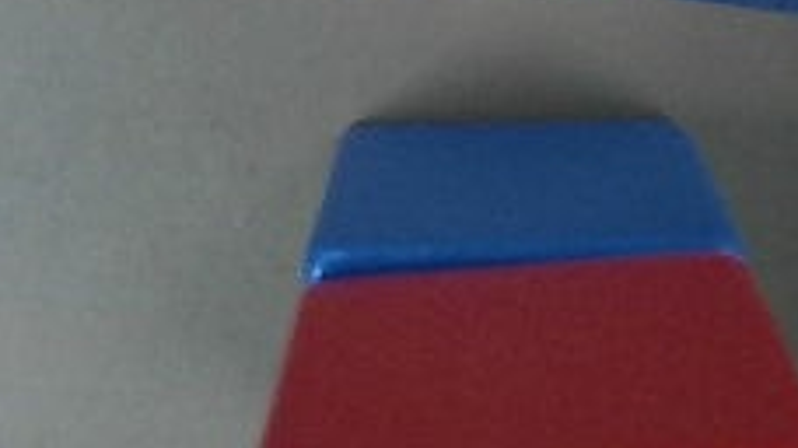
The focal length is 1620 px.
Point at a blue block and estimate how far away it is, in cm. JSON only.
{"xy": [428, 194], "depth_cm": 19.9}
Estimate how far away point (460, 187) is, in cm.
20.0
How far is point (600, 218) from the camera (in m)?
0.189
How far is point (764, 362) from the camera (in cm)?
15.5
